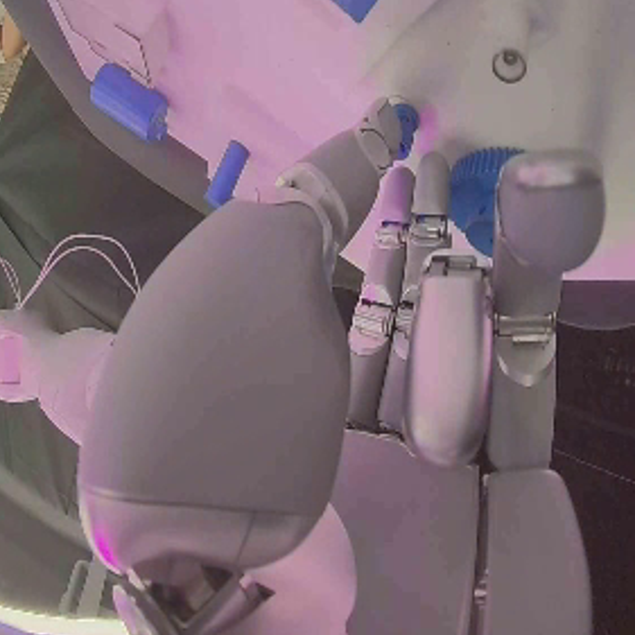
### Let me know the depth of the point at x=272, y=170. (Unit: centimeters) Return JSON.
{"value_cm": 20}

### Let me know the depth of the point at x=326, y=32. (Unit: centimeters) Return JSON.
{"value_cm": 9}

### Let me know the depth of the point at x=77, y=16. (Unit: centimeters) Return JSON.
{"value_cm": 10}

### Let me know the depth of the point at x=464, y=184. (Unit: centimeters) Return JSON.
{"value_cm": 12}

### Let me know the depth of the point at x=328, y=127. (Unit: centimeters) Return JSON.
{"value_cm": 14}

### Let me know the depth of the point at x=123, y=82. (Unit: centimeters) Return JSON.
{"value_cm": 18}

